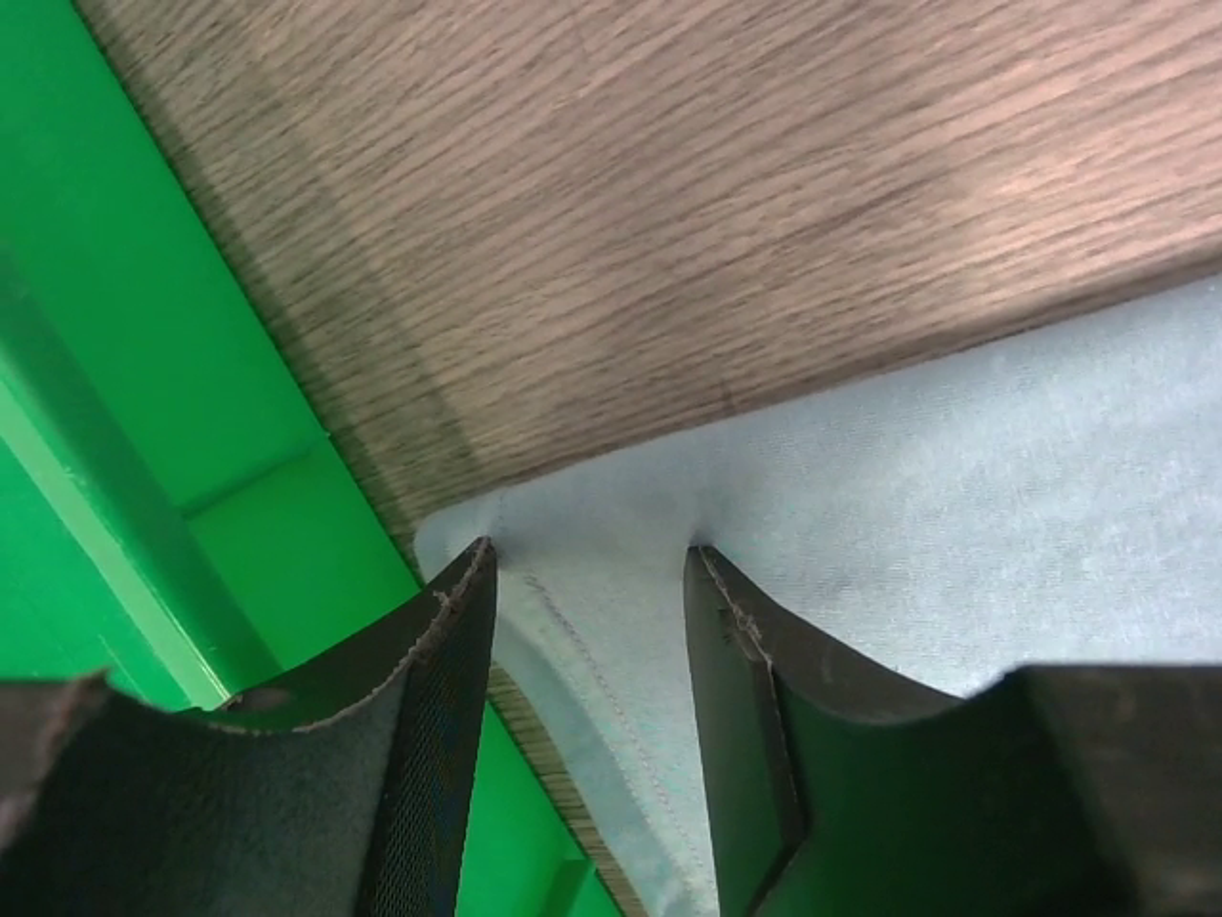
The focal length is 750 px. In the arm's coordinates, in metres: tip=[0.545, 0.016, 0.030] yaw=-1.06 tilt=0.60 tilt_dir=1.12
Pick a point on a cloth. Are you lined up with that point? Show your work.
Cloth: pixel (990, 507)
Spot straight below the gripper: (611, 535)
Gap right in the image ≈ 0.069 m
Gap up in the image ≈ 0.019 m
Image right, in the arm's axes = (cos(yaw), sin(yaw)) = (cos(-1.06), sin(-1.06)) = (0.489, -0.872)
Image up, in the arm's axes = (-sin(yaw), cos(yaw)) = (0.872, 0.489)
Move = gap right × image right + gap up × image up = 0.069 × (0.489, -0.872) + 0.019 × (0.872, 0.489) = (0.050, -0.051) m
Goal = tip + move = (0.545, 0.016) + (0.050, -0.051) = (0.595, -0.035) m
Length of the move = √(0.050² + (-0.051)²) = 0.071 m
Lined up (within 0.02 m)? 0.071 ≥ 0.02, so no
